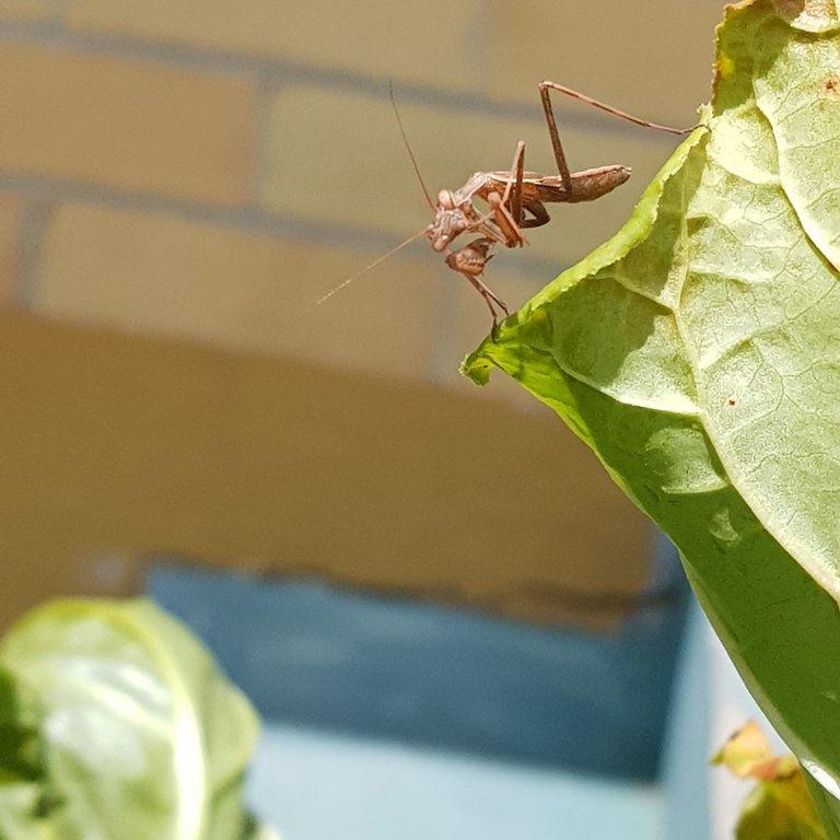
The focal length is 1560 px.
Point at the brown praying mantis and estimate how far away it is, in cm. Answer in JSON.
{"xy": [508, 202], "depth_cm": 16.1}
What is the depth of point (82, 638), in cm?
22.4
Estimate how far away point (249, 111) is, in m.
0.241
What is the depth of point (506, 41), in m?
0.233
